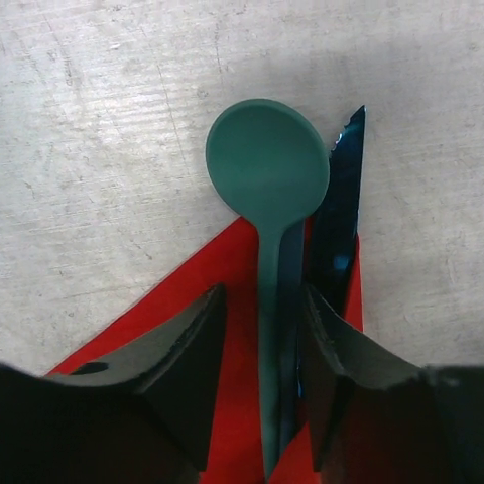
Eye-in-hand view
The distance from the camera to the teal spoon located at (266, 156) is five inches.
